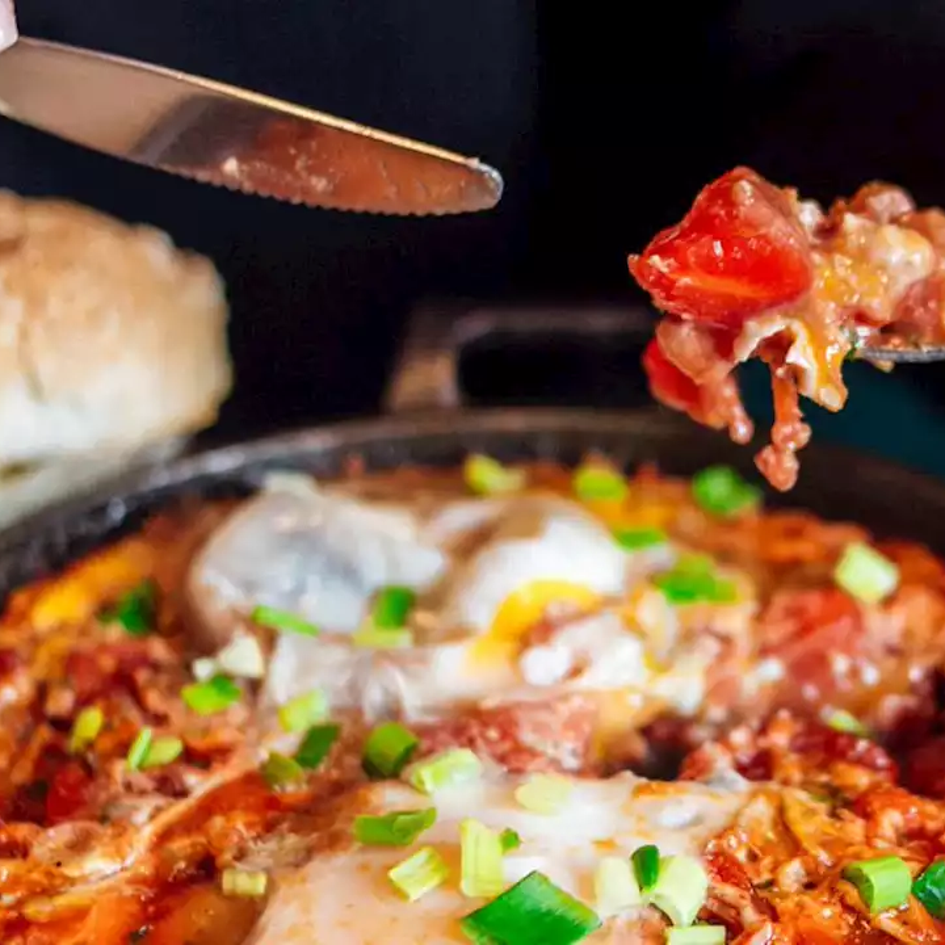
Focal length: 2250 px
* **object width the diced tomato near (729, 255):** 4 centimetres
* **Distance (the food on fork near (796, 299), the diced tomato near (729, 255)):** 2 centimetres
